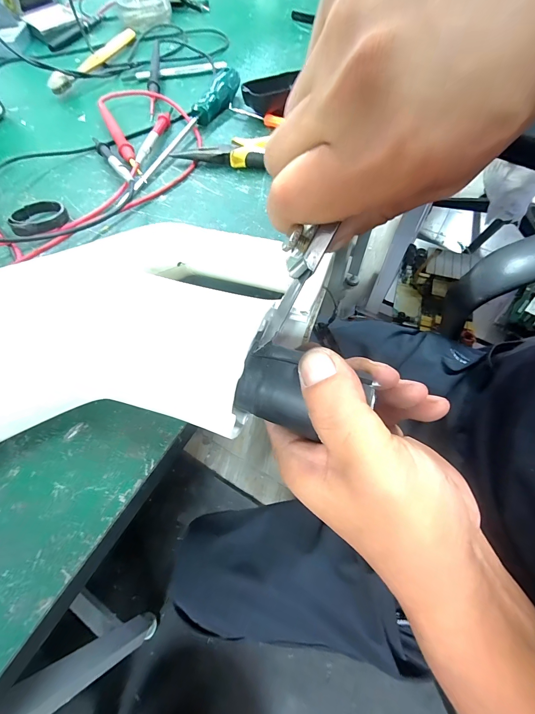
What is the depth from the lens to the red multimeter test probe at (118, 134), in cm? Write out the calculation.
Opposite edges: (108, 95), (134, 175)
Physical size across the line of sight ≈ 8.8 cm
Size in the image = sqrt((134 - 108)^2 + (175 - 95)^2) = 84 px
Focal length ≈ 310 px
Depth = focal length * physical size / size in the image = 310 * 8.8 / 84 = 32.5 cm
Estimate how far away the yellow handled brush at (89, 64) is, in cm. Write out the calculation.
Opposite edges: (49, 88), (134, 31)
Physical size across the line of sight ≈ 13.7 cm
Size in the image = sqrt((134 - 49)^2 + (88 - 31)^2) = 102 px
Depth = focal length * physical size / size in the image = 310 * 13.7 / 102 = 41.6 cm
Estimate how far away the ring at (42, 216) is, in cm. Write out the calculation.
Opposite edges: (10, 227), (67, 210)
Physical size across the line of sight ≈ 5.2 cm
Size in the image = sqrt((67 - 10)^2 + (227 - 210)^2) = 59 px
Depth = focal length * physical size / size in the image = 310 * 5.2 / 59 = 27.3 cm
